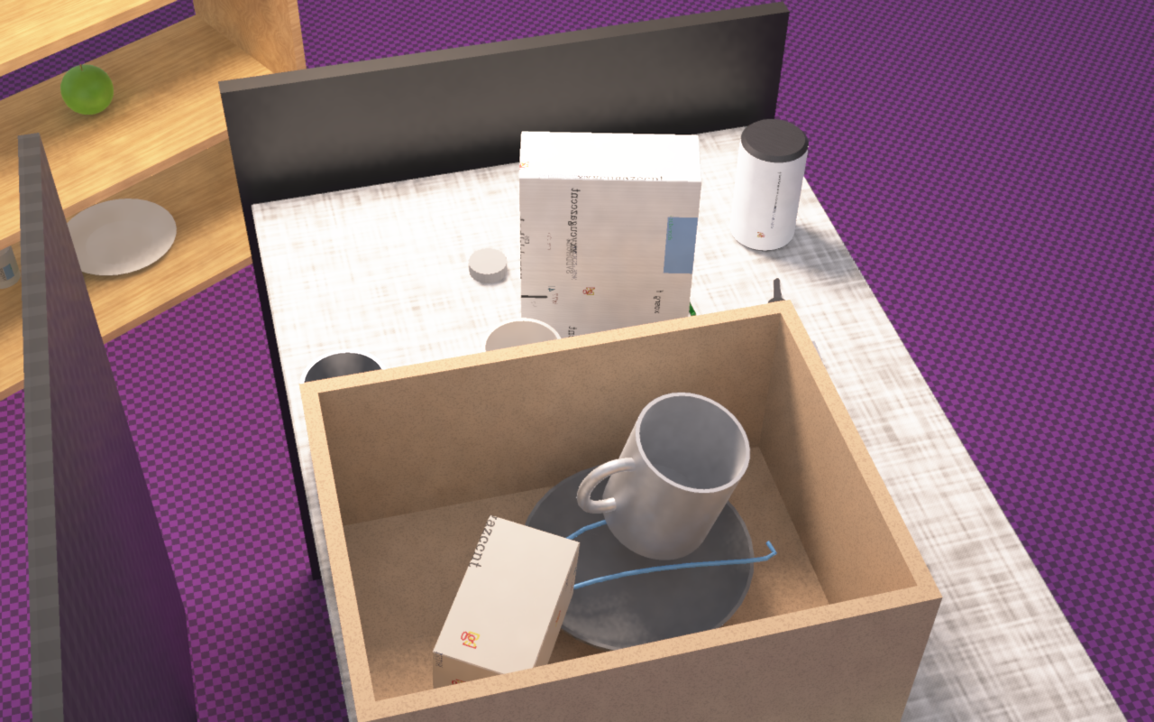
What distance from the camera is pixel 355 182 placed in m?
1.57

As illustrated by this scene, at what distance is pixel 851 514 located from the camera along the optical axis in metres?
1.12

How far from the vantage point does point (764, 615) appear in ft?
3.92

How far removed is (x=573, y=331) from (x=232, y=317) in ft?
3.85

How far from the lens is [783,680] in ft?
3.40

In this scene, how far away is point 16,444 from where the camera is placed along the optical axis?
220.4 cm

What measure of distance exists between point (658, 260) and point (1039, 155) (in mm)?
1653

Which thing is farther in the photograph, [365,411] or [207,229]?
[207,229]

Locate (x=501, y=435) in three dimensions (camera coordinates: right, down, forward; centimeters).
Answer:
(-6.2, 6.1, 121.7)

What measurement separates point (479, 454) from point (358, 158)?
0.46 m

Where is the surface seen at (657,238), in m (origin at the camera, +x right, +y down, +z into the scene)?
(0.070, -0.106, 1.279)

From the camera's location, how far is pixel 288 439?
6.001 feet

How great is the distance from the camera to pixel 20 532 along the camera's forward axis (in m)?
2.09

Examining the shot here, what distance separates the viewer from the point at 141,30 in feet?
9.68

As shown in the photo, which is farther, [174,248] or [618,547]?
[174,248]

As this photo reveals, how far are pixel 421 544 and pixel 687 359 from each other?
10.65 inches

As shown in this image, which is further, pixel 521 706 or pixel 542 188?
pixel 542 188
